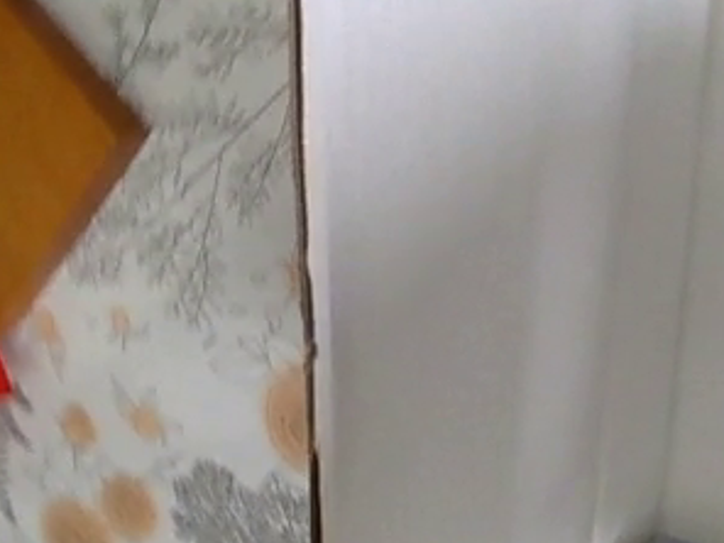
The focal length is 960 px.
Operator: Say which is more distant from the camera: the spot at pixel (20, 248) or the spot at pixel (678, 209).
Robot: That would be the spot at pixel (20, 248).
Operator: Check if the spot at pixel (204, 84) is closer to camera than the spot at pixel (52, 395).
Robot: yes
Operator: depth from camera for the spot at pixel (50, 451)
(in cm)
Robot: 40.3 centimetres or so.
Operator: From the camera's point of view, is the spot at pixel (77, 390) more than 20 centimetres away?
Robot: yes
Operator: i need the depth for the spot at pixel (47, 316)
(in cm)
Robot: Estimated at 38.3 centimetres.
